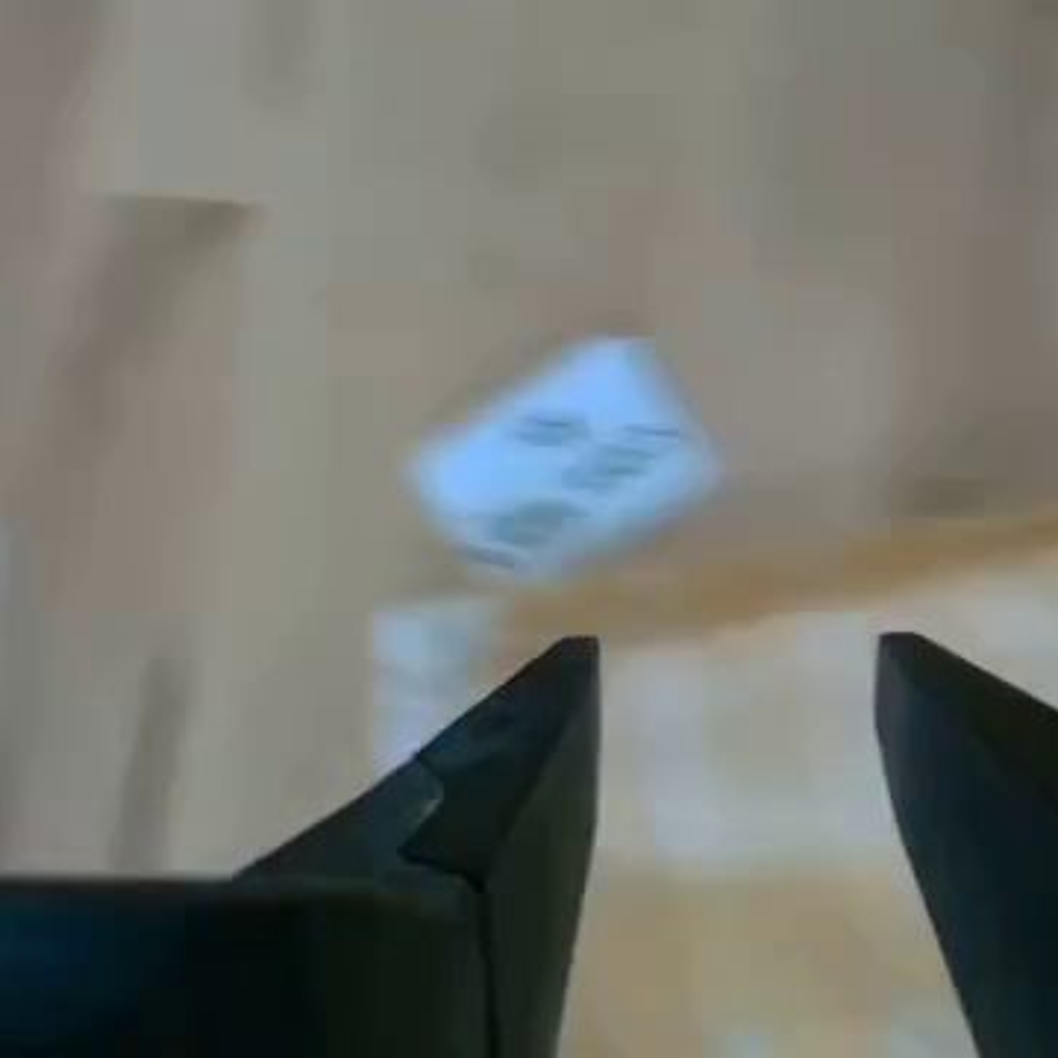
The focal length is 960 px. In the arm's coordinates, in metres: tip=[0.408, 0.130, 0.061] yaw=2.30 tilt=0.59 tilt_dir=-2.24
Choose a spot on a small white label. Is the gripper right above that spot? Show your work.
Small white label: pixel (580, 465)
Where the gripper would land: (750, 712)
Gap right in the image ≈ -0.033 m
Gap up in the image ≈ 0.047 m
Image right, in the arm's axes = (cos(yaw), sin(yaw)) = (cos(2.30), sin(2.30)) = (-0.666, 0.746)
Image up, in the arm's axes = (-sin(yaw), cos(yaw)) = (-0.746, -0.666)
Move = gap right × image right + gap up × image up = -0.033 × (-0.666, 0.746) + 0.047 × (-0.746, -0.666) = (-0.013, -0.056) m
New position = tip + move = (0.408, 0.130) + (-0.013, -0.056) = (0.395, 0.074) m
Distance to move = √((-0.013)² + (-0.056)²) = 0.057 m
Lined up (within 0.02 m)? 0.057 ≥ 0.02, so no
